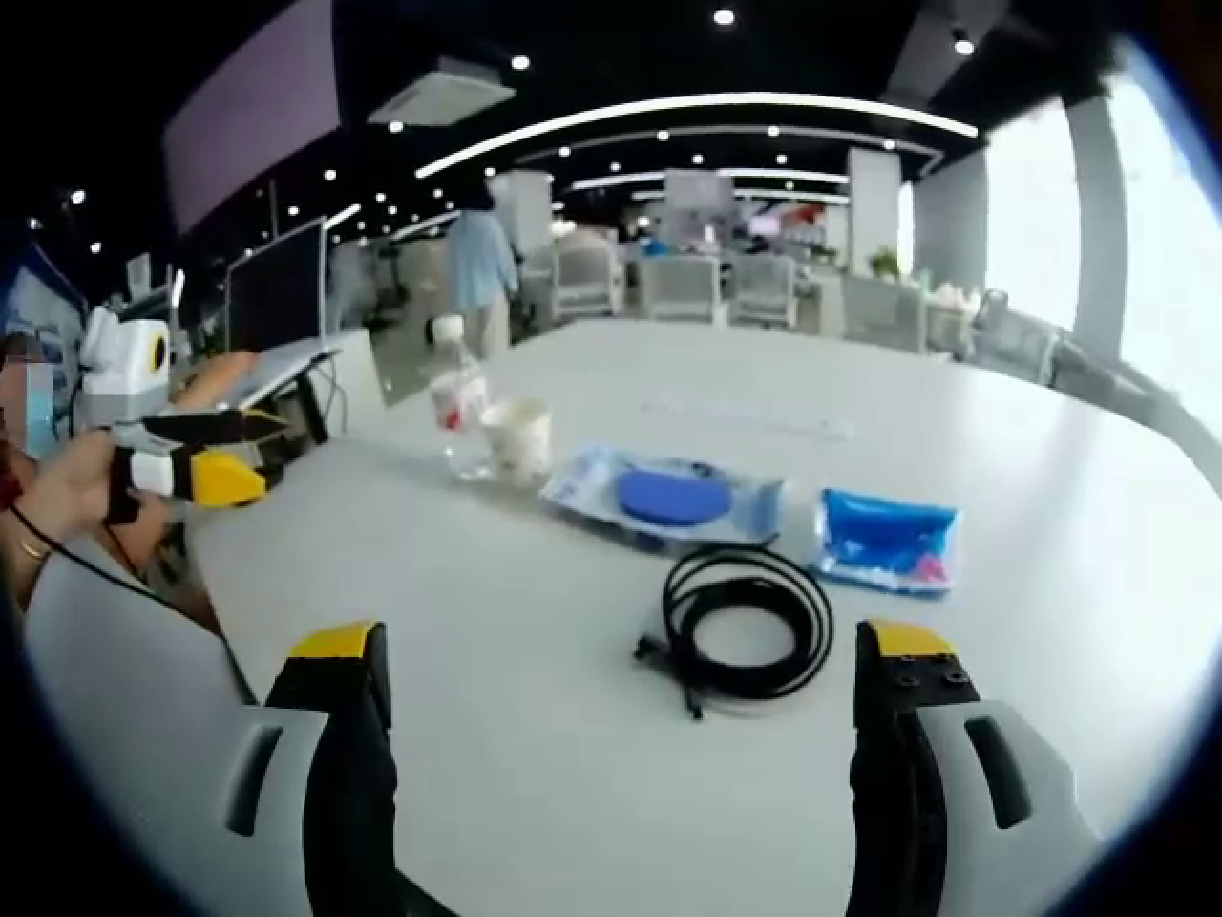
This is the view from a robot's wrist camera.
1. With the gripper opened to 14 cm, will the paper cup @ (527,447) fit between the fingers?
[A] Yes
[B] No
[A] Yes
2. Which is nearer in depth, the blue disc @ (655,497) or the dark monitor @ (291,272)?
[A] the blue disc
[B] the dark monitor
[A] the blue disc
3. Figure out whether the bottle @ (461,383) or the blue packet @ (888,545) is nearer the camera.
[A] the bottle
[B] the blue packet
[B] the blue packet
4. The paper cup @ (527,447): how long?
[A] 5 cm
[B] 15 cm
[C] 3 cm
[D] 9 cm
[D] 9 cm
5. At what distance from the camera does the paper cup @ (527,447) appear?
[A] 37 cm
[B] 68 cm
[A] 37 cm
